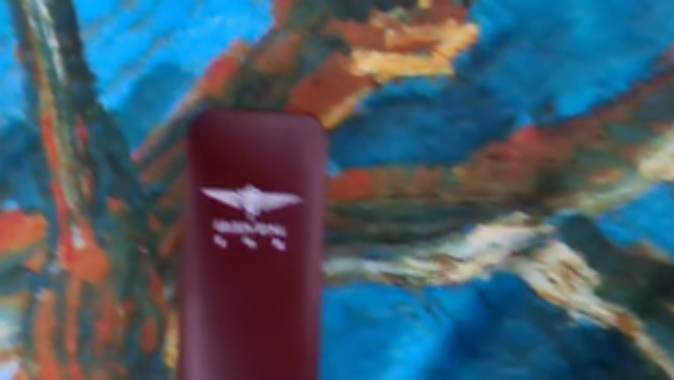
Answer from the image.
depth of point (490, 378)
35.7 centimeters
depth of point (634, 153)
34.7 centimeters
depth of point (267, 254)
31.7 centimeters
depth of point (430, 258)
34.9 centimeters
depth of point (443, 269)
34.9 centimeters
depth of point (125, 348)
35.5 centimeters
